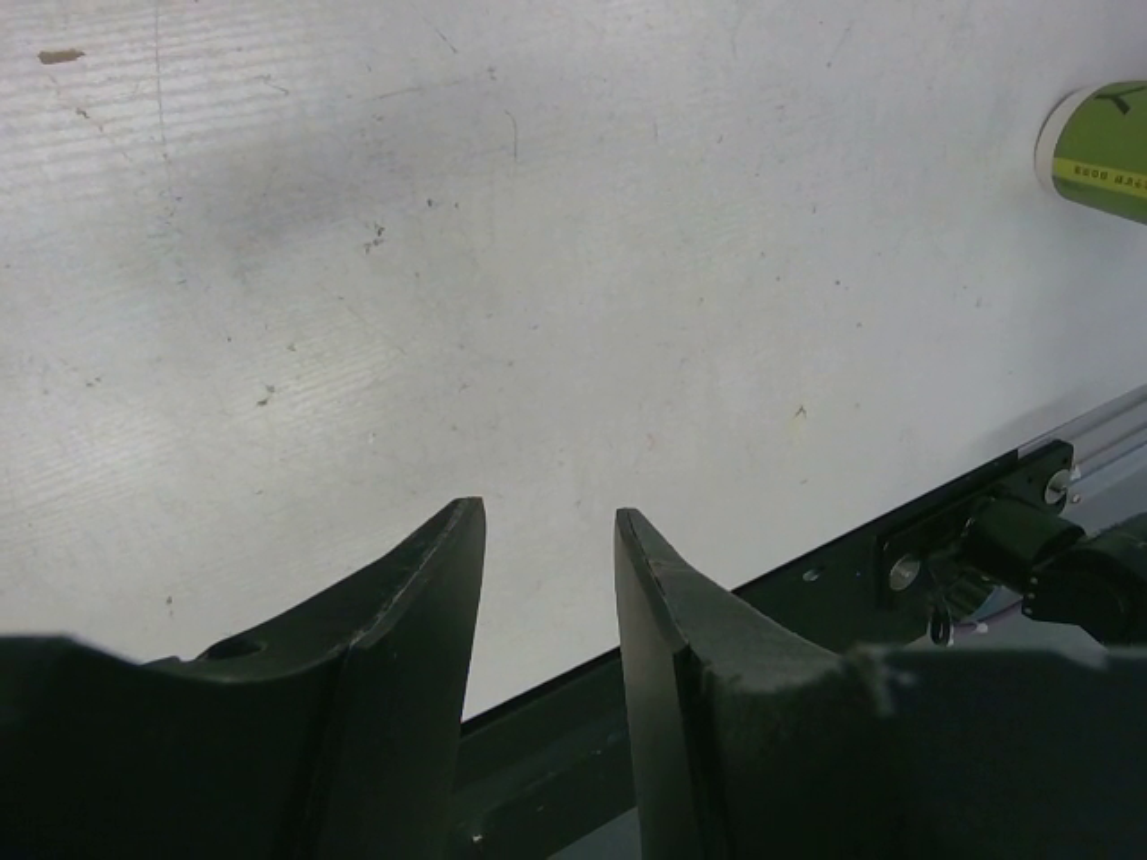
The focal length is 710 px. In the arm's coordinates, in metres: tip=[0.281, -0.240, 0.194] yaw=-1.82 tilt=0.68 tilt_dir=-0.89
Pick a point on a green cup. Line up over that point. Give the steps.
Green cup: pixel (1094, 138)
Going straight down, the gripper lands at: (381, 343)
Gap right in the picture ≈ 0.391 m
Gap up in the picture ≈ 0.091 m
Picture right, in the arm's axes = (cos(yaw), sin(yaw)) = (cos(-1.82), sin(-1.82)) = (-0.247, -0.969)
Picture up, in the arm's axes = (-sin(yaw), cos(yaw)) = (0.969, -0.247)
Move = gap right × picture right + gap up × picture up = 0.391 × (-0.247, -0.969) + 0.091 × (0.969, -0.247) = (-0.008, -0.401) m
New position = tip + move = (0.281, -0.240) + (-0.008, -0.401) = (0.273, -0.641) m
Distance to move = √((-0.008)² + (-0.401)²) = 0.401 m
Already lined up (within 0.02 m)? 0.401 ≥ 0.02, so no
